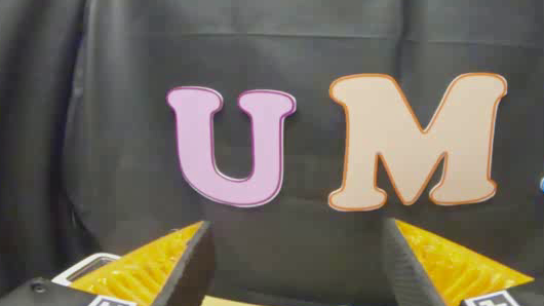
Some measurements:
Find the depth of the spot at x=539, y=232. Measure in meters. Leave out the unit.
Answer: 0.580
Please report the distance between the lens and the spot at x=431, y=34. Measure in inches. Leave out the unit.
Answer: 22.2
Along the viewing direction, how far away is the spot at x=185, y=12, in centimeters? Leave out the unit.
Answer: 70.1
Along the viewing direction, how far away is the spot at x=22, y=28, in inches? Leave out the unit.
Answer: 25.1
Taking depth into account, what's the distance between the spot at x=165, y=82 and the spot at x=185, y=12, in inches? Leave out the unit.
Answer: 7.6
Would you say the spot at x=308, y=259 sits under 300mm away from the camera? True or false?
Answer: False
